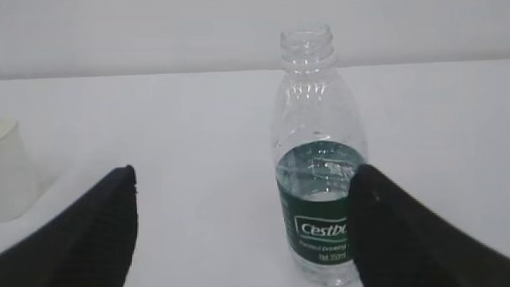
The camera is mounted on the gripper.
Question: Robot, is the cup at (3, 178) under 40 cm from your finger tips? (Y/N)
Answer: Y

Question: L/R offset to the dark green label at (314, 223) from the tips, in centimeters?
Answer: That's 4.9 cm right.

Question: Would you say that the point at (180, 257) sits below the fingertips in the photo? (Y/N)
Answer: Y.

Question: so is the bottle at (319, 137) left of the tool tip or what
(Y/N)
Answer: N

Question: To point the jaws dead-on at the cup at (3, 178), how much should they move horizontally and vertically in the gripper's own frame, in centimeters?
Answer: Shift 20.9 cm left and 15.6 cm down.

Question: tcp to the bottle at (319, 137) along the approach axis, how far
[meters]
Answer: About 0.107 m, forward only.

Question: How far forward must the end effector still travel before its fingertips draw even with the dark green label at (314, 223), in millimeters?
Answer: Estimated 101 mm.

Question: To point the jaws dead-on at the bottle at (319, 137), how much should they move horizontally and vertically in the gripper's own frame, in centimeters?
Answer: It's 4.8 cm right and 4.9 cm down.

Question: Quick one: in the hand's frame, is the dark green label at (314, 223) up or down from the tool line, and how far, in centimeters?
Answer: You'd move 10.8 cm down.

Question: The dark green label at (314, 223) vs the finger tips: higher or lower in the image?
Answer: The dark green label at (314, 223) is lower in the image.

